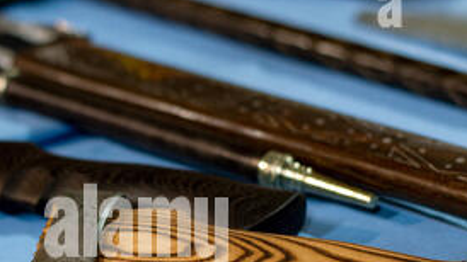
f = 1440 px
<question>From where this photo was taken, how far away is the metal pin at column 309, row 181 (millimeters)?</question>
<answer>about 794 millimeters</answer>
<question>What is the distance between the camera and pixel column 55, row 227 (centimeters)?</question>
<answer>about 72.3 centimeters</answer>
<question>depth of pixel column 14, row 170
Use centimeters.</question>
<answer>about 78.9 centimeters</answer>
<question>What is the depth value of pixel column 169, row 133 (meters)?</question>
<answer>about 0.843 meters</answer>
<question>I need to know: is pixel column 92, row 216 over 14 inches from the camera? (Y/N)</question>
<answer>Y</answer>
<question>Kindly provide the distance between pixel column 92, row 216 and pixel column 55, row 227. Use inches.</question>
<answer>about 0.8 inches</answer>
